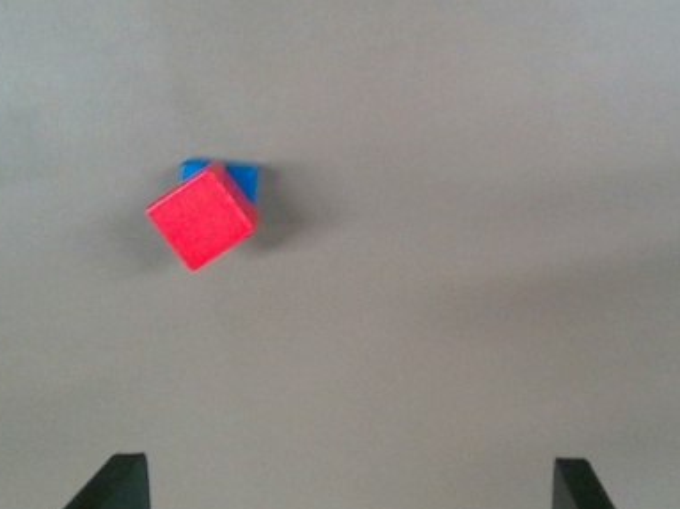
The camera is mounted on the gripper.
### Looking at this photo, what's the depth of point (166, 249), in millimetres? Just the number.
535

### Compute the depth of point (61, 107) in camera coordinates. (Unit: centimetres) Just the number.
51.0

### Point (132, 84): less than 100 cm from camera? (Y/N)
Y

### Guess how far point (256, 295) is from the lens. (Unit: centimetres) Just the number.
54.5

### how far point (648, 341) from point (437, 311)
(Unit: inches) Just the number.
7.3

